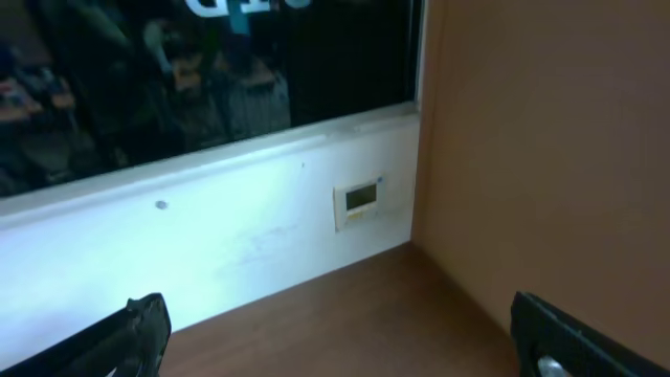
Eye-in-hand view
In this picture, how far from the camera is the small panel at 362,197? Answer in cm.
79.9 centimetres
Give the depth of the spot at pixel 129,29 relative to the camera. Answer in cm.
51.3 centimetres
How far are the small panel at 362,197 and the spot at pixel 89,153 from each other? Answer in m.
0.540 metres
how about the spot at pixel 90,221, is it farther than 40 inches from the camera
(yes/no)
no
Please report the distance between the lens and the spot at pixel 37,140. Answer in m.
0.531 metres
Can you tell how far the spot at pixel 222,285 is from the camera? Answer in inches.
29.9 inches
